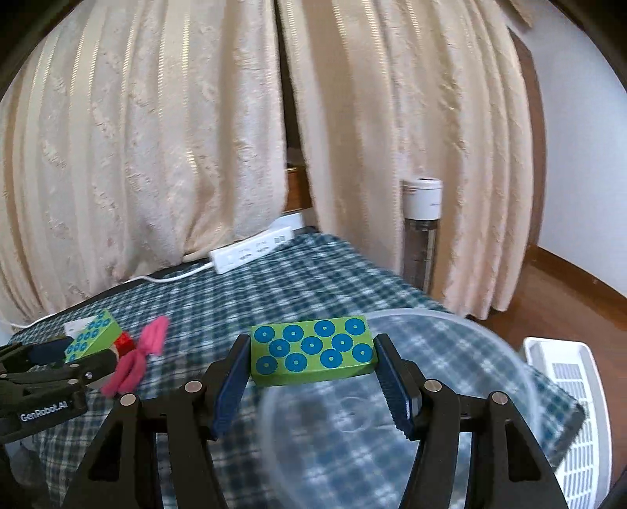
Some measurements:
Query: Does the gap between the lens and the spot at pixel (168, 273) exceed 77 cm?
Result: nope
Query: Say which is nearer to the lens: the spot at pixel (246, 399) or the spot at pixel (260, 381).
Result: spot at pixel (260, 381)
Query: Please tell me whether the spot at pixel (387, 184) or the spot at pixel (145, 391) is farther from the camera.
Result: spot at pixel (387, 184)
